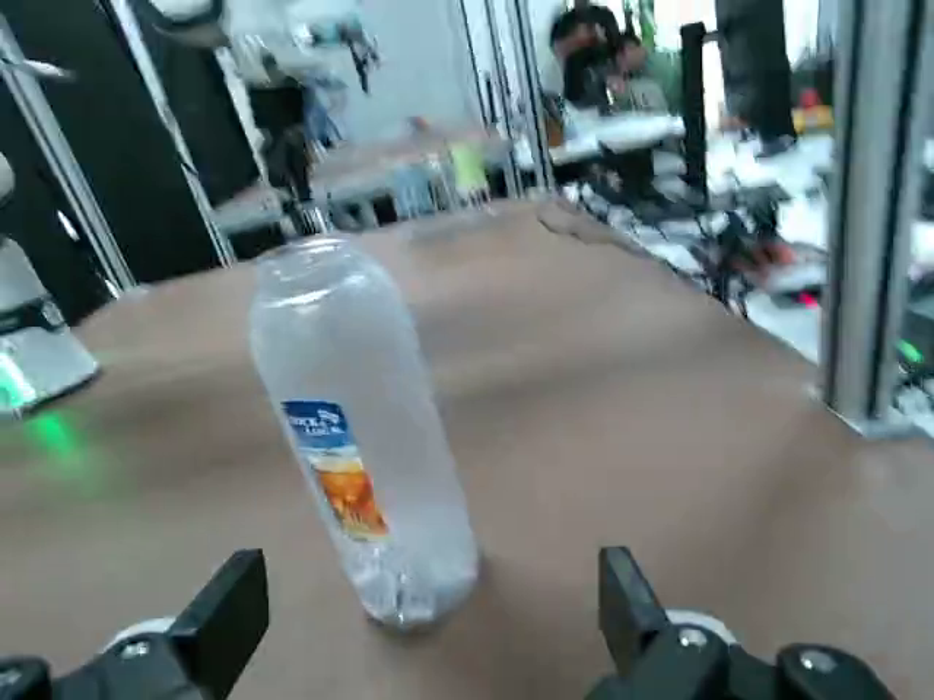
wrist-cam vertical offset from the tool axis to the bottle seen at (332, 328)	Up 2.0 in.
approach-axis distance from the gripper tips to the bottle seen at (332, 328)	5.0 in.
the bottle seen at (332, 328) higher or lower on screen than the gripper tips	Higher.
